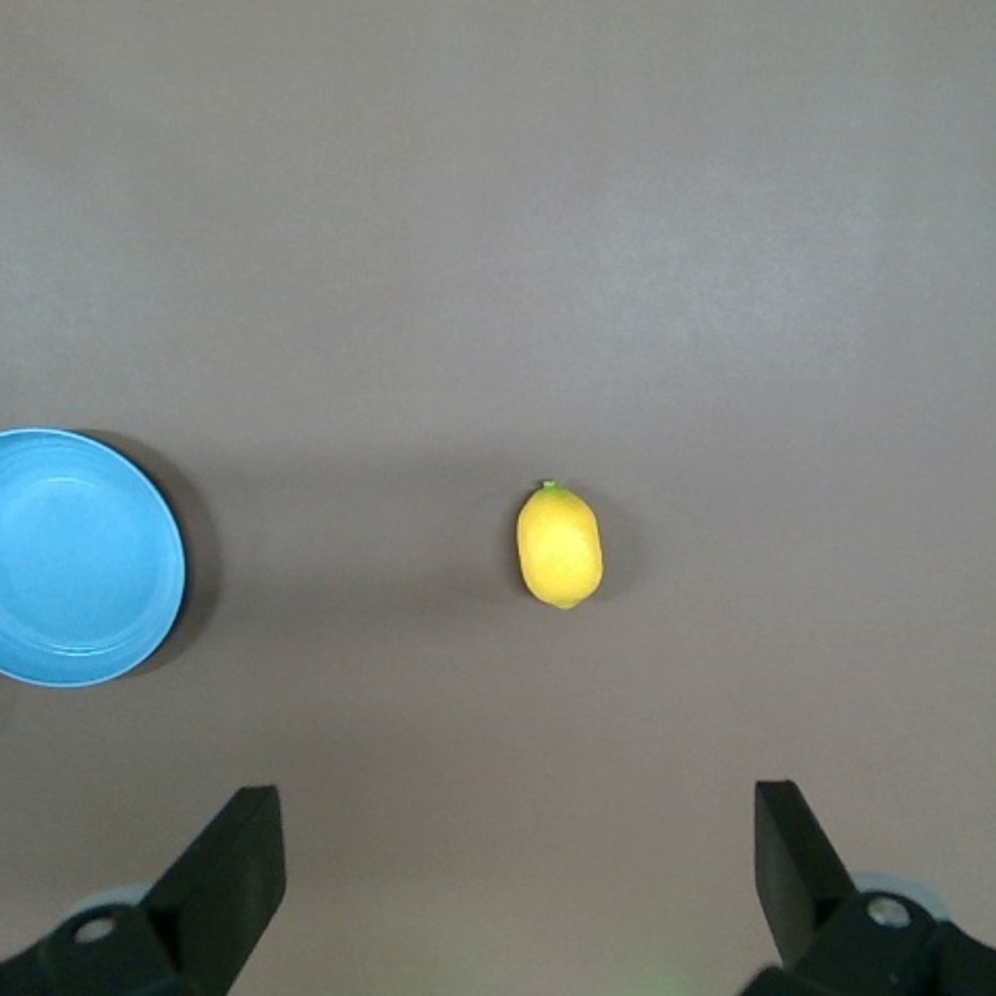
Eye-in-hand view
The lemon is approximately 5.6 centimetres in width.
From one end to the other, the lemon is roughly 9.0 centimetres.
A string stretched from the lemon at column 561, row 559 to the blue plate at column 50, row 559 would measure 39.7 centimetres.
